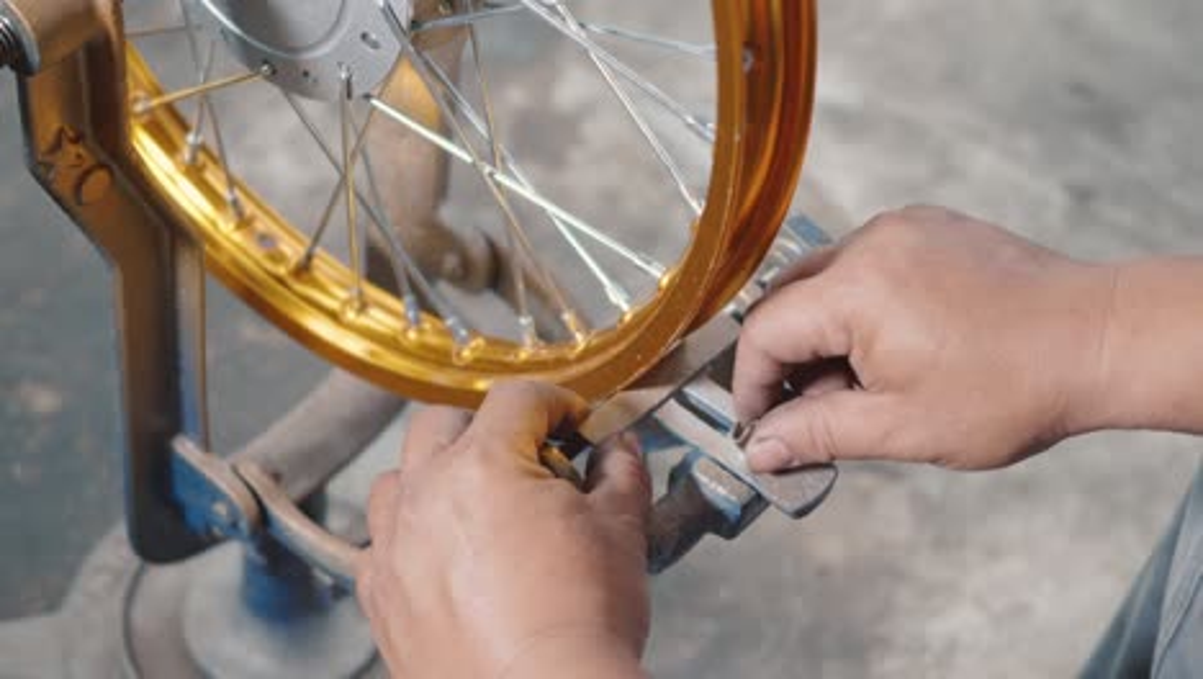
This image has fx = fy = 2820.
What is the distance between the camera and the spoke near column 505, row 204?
Approximately 97 cm.
